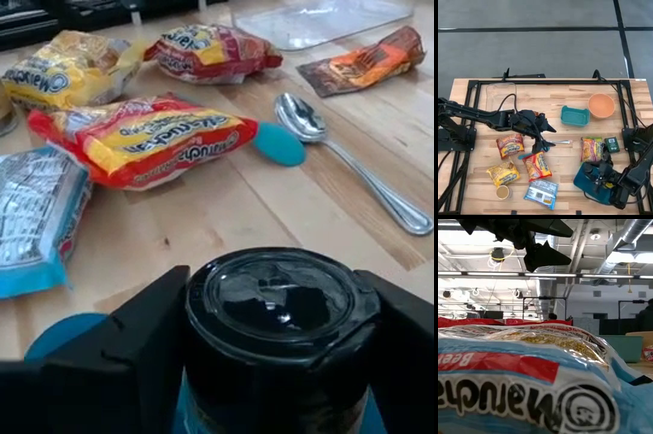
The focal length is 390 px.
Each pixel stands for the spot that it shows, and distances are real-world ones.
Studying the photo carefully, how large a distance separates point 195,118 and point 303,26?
1.060 feet

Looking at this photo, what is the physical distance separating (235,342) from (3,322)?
211mm

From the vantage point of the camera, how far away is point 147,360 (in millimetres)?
67

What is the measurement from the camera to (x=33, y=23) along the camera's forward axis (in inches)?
22.56

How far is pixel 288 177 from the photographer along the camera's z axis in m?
0.31

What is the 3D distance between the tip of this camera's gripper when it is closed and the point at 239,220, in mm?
172

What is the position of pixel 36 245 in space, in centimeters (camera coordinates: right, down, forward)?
(-10.3, 1.6, 23.0)

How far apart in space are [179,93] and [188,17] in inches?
9.64

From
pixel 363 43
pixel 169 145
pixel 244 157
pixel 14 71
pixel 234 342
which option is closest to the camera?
pixel 234 342

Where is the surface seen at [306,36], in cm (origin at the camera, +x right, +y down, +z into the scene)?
(11.7, -23.3, 50.2)

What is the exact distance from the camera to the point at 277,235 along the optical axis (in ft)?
0.87

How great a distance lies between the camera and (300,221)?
27.3cm

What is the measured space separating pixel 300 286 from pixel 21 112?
1.375ft

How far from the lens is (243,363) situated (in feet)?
0.23

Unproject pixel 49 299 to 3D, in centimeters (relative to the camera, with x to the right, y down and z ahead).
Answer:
(-10.2, 5.1, 24.5)

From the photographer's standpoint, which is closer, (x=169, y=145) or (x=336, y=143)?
(x=169, y=145)

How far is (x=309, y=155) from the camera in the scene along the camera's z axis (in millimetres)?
326

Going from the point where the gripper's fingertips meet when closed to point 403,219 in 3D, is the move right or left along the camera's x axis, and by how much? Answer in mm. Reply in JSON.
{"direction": "right", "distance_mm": 111}

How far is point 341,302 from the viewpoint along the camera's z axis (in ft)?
0.27

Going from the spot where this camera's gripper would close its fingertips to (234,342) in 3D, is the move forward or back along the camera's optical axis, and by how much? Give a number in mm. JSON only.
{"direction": "back", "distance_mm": 33}

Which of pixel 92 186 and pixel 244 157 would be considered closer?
pixel 92 186

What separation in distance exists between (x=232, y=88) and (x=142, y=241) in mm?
226

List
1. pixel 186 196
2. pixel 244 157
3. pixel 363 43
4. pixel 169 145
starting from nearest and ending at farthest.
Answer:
pixel 169 145
pixel 186 196
pixel 244 157
pixel 363 43

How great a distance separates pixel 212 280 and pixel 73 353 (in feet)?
0.12

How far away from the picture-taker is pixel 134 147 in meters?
0.27

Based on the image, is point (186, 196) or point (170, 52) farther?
point (170, 52)

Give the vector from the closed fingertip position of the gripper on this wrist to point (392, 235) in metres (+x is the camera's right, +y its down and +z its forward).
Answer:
(0.101, -0.007, 0.147)
